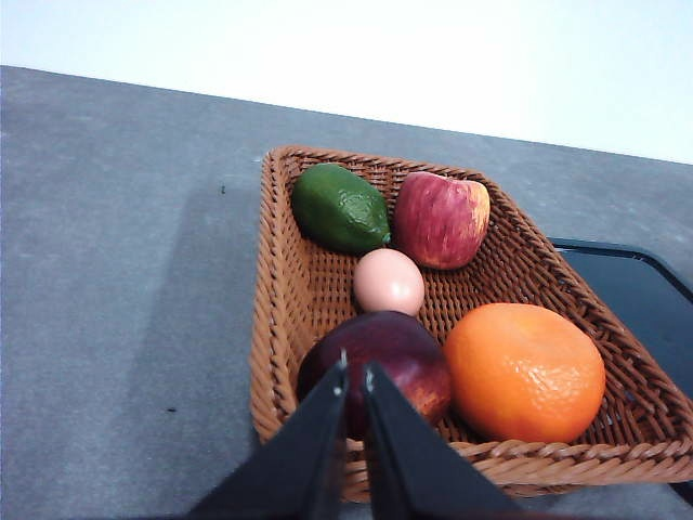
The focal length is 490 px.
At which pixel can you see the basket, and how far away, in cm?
(284, 303), 23.2 cm

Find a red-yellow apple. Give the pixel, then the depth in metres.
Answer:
(440, 221), 0.343 metres

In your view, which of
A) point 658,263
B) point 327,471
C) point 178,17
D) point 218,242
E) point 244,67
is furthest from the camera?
point 244,67

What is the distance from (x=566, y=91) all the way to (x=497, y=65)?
12.4 cm

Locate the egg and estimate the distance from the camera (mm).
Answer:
[390,283], 291 mm

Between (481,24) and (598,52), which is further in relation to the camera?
(598,52)

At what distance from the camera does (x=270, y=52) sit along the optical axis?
2.135 feet

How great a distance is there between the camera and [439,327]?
0.326 metres

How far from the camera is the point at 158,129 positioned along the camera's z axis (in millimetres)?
540

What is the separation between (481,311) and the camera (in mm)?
256

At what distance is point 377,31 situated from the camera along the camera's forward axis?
0.656 metres

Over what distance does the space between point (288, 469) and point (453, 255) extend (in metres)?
0.286

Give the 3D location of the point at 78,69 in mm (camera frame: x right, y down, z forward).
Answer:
(-358, -241, 628)

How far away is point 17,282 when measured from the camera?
0.978 ft

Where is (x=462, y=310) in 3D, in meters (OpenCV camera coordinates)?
(0.073, 0.036, 0.350)

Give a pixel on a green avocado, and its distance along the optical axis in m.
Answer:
[339, 209], 0.350 m

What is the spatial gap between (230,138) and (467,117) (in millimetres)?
371

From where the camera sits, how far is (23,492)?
0.646 ft

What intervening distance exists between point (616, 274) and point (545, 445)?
0.318 m

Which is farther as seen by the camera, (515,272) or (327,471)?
(515,272)

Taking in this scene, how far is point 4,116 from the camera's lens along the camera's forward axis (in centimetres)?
49.1

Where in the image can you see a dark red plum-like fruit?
[378,363]
